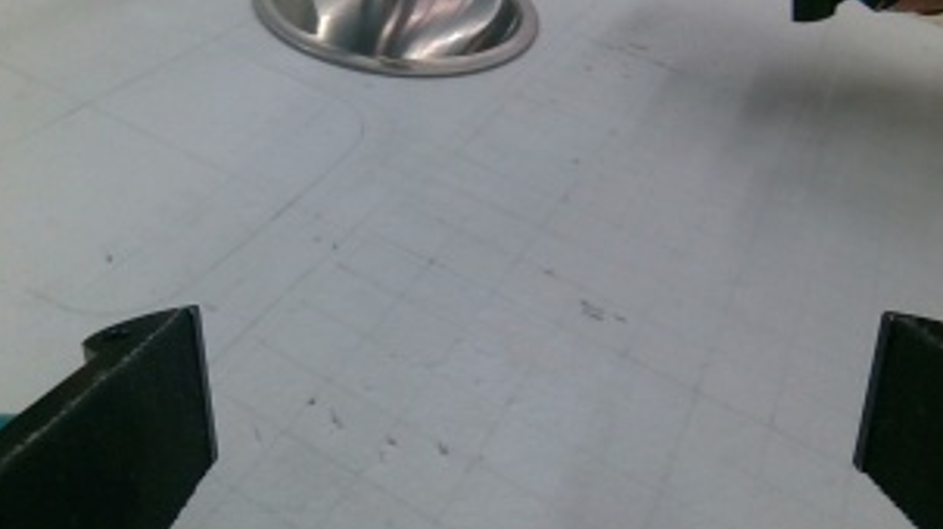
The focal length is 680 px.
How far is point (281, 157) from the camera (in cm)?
25.7
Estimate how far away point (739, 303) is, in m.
0.238
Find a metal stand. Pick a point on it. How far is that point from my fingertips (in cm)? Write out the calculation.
Where the fingertips would meet: at (524, 343), depth ≈ 11.4 cm
Metal stand: at (387, 7), depth ≈ 33.8 cm
Ahead = object depth - fingertip depth = 33.8 - 11.4 = 22.4 cm
Right of the fingertips ≈ -5.0 cm
Down from the fingertips ≈ -15.4 cm
Total distance = sqrt(ahead^2 + right^2 + down^2) = sqrt(22.4^2 + (-5.0)^2 + (-15.4)^2) = 27.6 cm
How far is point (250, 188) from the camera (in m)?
0.242
